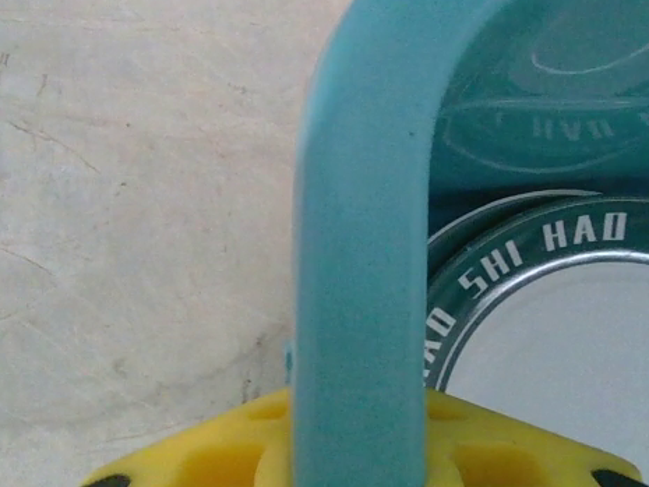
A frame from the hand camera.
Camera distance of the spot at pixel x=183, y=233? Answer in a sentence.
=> The depth of the spot at pixel x=183, y=233 is 273 mm.
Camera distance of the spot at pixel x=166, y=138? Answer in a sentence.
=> The depth of the spot at pixel x=166, y=138 is 286 mm.
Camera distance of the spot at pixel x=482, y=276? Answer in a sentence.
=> The depth of the spot at pixel x=482, y=276 is 201 mm.
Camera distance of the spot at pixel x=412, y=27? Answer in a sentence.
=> The depth of the spot at pixel x=412, y=27 is 67 mm.
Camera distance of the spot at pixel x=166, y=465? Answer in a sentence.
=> The depth of the spot at pixel x=166, y=465 is 68 mm.
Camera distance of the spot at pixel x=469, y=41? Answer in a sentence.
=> The depth of the spot at pixel x=469, y=41 is 69 mm.
